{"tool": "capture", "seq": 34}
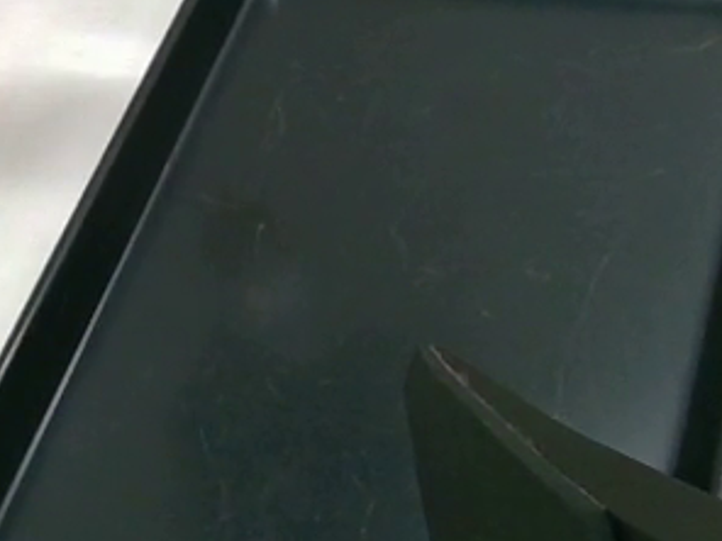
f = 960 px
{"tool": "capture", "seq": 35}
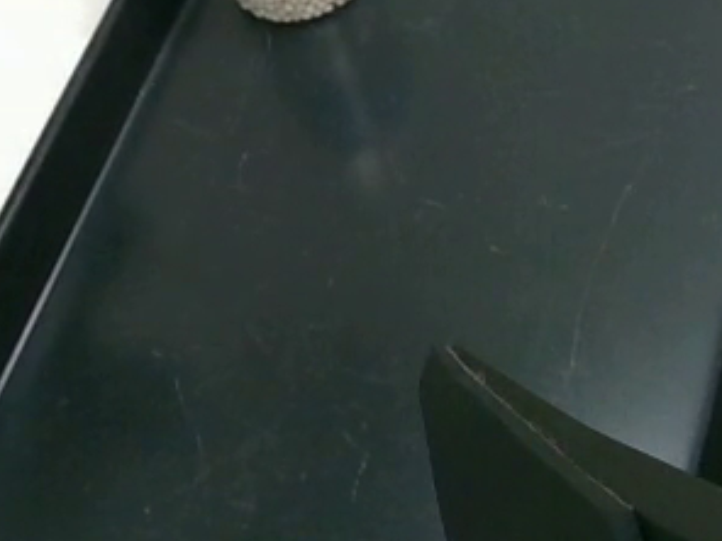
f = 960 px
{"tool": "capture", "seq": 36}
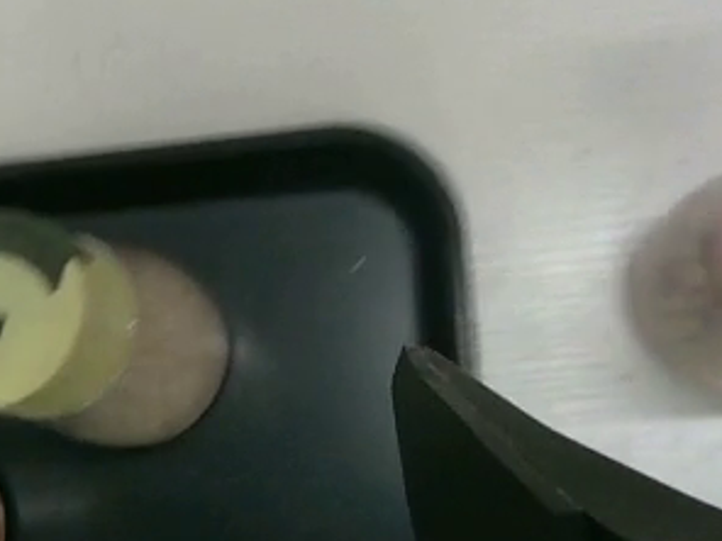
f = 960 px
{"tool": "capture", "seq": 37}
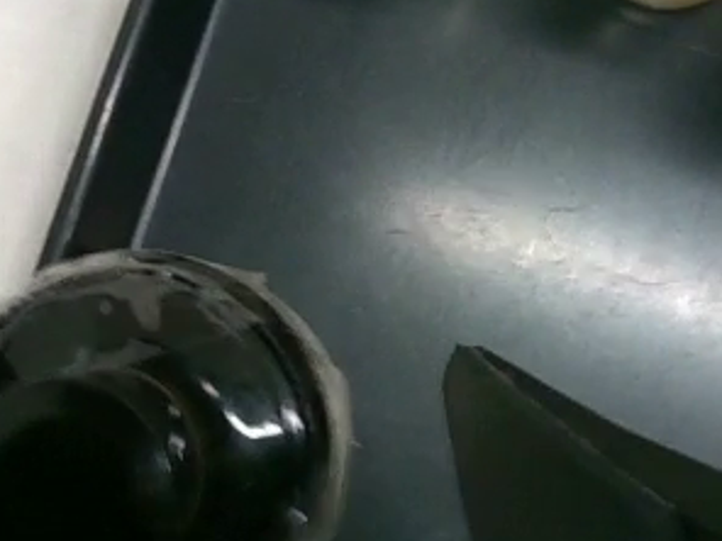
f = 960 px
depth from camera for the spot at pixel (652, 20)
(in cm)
approx. 25.5 cm
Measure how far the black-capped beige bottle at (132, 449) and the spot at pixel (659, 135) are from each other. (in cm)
approx. 18.4 cm
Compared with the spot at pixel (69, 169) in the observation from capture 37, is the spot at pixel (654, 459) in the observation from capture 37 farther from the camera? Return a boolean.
false
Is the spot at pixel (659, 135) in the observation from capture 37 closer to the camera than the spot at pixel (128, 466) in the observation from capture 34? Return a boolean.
true
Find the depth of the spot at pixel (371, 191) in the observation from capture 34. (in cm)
approx. 37.3 cm
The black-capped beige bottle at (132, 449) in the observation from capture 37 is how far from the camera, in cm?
approx. 10.7 cm
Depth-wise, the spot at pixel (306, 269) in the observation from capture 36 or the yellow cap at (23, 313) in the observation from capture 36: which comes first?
the yellow cap at (23, 313) in the observation from capture 36
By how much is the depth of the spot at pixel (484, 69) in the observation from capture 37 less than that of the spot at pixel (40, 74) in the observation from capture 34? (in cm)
18.8 cm
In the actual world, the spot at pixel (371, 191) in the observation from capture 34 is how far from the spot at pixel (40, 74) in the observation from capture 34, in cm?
approx. 18.1 cm
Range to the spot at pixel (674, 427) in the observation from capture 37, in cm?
approx. 24.4 cm
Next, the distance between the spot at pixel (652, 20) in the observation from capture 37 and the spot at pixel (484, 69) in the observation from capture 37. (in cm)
approx. 4.4 cm
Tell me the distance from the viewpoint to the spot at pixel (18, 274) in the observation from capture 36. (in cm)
approx. 21.6 cm
